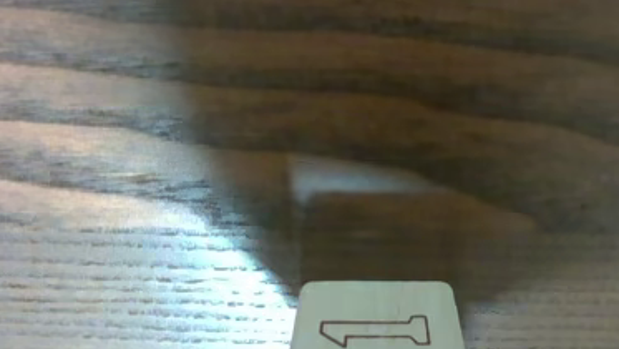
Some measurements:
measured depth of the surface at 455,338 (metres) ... 0.09
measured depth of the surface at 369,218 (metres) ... 0.10
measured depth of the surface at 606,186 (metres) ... 0.09
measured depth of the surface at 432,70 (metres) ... 0.08
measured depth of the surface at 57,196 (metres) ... 0.10
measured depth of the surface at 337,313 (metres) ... 0.09
